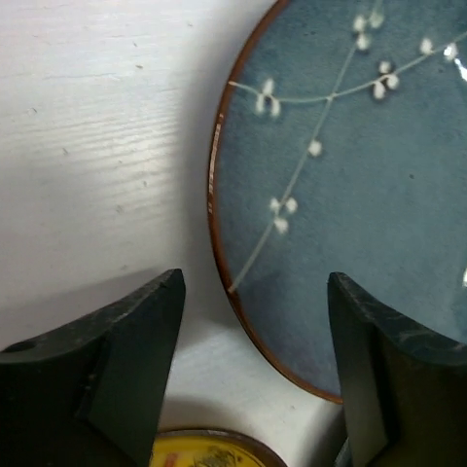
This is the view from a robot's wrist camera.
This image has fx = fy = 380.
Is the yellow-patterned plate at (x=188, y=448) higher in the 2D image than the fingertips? No.
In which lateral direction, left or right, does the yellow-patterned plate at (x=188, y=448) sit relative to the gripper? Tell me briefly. Compared with the jaws, the yellow-patterned plate at (x=188, y=448) is off to the left.
